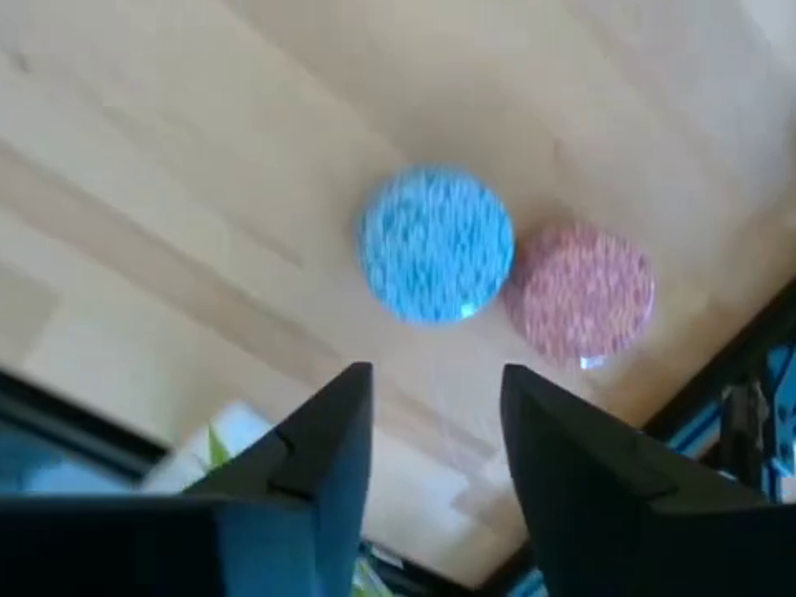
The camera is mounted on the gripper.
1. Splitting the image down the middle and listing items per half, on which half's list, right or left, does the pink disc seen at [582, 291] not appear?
left
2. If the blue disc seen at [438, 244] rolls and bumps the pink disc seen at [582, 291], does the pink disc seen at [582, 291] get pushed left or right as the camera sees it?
right
